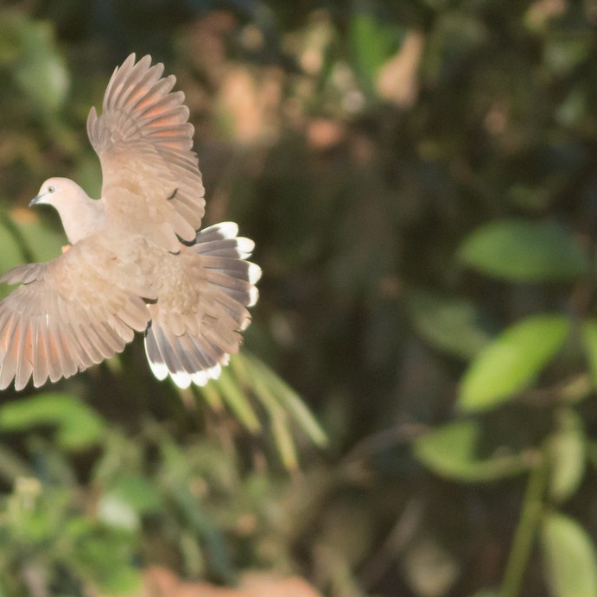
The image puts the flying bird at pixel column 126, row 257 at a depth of 4.8 feet.
